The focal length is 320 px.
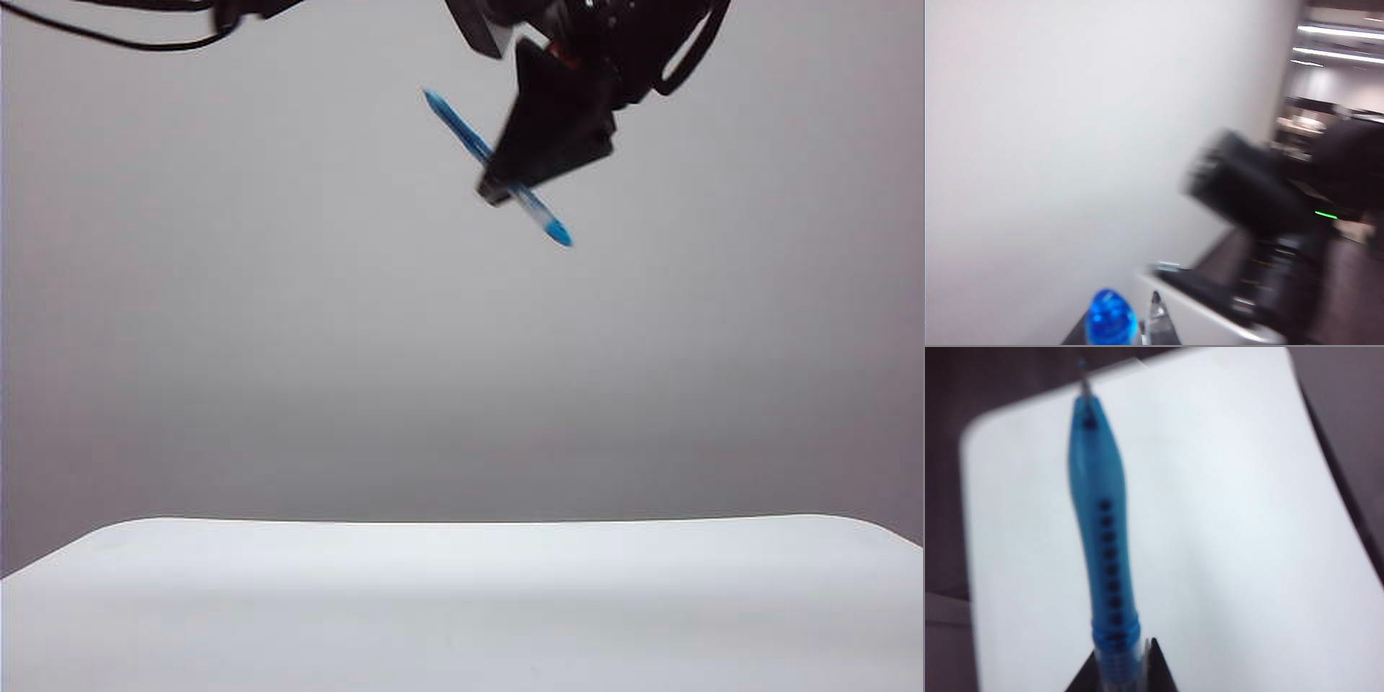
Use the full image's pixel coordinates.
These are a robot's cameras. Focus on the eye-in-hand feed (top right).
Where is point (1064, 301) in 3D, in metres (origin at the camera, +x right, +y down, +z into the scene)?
(-0.282, 0.375, 0.960)

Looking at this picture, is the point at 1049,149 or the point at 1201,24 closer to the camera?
the point at 1049,149

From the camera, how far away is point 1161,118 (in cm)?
109.0

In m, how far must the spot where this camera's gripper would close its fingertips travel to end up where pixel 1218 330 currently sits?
0.08

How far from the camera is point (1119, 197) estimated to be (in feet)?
3.36

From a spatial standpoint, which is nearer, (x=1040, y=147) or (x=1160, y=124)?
(x=1040, y=147)

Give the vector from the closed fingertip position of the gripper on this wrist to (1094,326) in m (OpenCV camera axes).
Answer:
(-0.007, -0.001, -0.015)

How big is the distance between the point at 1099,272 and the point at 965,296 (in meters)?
0.44

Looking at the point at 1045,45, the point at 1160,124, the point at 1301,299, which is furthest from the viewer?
the point at 1160,124

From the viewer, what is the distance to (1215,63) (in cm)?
126.7

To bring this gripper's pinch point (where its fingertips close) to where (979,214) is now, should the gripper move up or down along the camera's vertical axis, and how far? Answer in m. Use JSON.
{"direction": "down", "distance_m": 0.045}

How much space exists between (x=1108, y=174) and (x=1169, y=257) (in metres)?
0.65

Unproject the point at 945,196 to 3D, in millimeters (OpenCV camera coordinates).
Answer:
(-383, 41, 582)

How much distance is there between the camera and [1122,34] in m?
0.83

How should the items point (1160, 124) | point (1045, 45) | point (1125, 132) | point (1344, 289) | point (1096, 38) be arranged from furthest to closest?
point (1344, 289) > point (1160, 124) > point (1125, 132) > point (1096, 38) > point (1045, 45)

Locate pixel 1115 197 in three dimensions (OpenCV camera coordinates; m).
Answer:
(-0.140, 0.074, 1.006)

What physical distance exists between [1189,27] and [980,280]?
92.6 cm

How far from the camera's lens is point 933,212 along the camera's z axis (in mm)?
572

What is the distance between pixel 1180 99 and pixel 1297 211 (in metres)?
0.97

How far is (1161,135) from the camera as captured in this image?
1.12 meters

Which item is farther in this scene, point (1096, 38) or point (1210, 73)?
point (1210, 73)

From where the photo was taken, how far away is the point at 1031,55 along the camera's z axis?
2.119 feet

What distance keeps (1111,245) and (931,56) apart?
2.381 feet

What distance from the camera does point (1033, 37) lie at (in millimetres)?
638

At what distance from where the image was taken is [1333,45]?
2.82 m

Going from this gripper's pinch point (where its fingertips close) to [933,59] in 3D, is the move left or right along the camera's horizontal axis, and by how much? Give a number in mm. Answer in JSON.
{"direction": "left", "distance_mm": 345}

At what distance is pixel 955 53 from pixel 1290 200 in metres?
0.57
